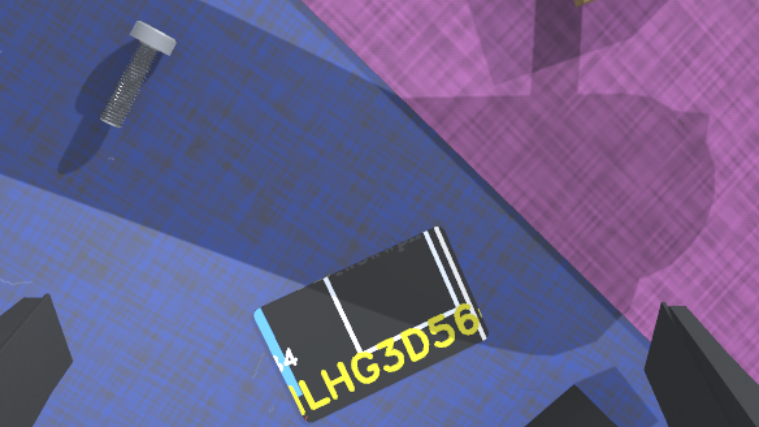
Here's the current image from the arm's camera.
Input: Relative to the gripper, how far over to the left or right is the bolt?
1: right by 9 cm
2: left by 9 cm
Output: 2
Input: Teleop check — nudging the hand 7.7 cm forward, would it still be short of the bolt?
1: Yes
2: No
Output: 1
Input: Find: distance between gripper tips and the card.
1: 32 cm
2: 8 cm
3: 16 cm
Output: 3
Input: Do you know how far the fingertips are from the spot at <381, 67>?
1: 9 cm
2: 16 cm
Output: 2
